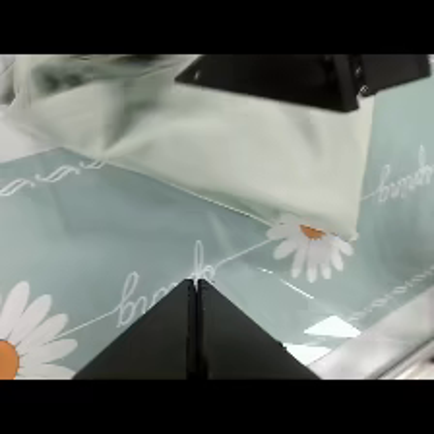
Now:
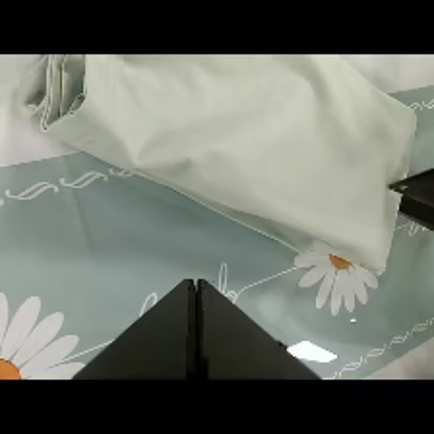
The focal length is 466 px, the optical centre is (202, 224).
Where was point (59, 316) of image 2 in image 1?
[47, 298]
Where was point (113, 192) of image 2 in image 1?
[87, 183]
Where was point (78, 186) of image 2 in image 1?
[52, 181]
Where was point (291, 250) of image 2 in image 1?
[263, 224]
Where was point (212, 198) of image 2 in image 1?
[181, 181]
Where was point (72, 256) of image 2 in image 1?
[54, 243]
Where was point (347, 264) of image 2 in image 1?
[320, 233]
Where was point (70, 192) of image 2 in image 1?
[46, 186]
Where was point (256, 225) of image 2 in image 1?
[227, 202]
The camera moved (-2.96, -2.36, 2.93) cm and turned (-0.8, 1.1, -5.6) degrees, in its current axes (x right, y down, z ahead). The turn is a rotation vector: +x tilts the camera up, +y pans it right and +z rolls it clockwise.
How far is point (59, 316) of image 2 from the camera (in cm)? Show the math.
In image 1: (47, 298)
Lens distortion: small
Without the rotation = (47, 298) rotated by (0.8, -1.1, 5.6) degrees = (31, 276)
Disparity in y = 276 - 316 = -40 px
Pixels from centre = 276 - 224 = 52 px
Depth = (focal length × move down - pixels from centre × move ahead) / disparity = (466 × (-2.36) - 52 × 2.93) / (-40) = (-1099.76 - 152.36) / (-40) = -1252.12 / (-40) = 31.3 cm
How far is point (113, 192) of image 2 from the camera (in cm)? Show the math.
In image 1: (87, 183)
Lens distortion: small
Without the rotation = (87, 183) rotated by (0.8, -1.1, 5.6) degrees = (82, 165)
Disparity in x = 82 - 113 = -31 px
Pixels from centre = 82 - 202 = -120 px
Depth = (focal length × move right - pixels from centre × move ahead) / disparity = (466 × (-2.96) - (-120) × 2.93) / (-31) = (-1379.36 - (-351.6)) / (-31) = -1027.76 / (-31) = 33.2 cm
